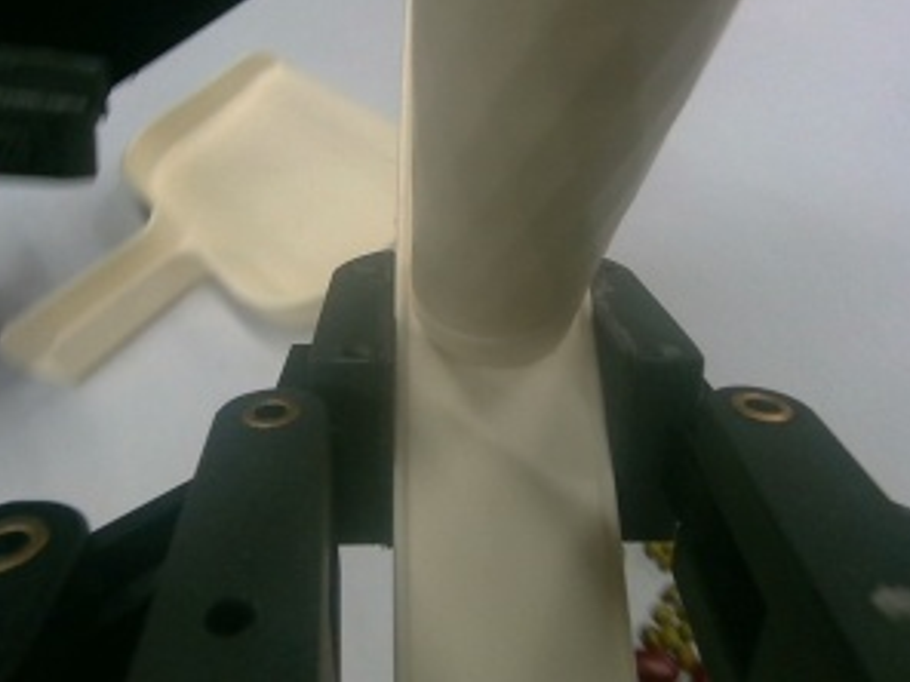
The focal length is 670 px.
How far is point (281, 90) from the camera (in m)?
0.348
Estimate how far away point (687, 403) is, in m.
0.080
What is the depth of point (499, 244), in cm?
7.4
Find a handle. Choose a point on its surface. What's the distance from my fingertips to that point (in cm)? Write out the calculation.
Where the fingertips would meet: at (482, 352), depth ≈ 11.2 cm
Handle: at (78, 324), depth ≈ 25.8 cm
Forward = object depth - fingertip depth = 25.8 - 11.2 = 14.6 cm
Right of the fingertips ≈ -14.5 cm
Down from the fingertips ≈ -0.2 cm
Total distance = √(forward² + right² + down²) = √(14.6² + (-14.5)² + (-0.2)²) = 20.6 cm
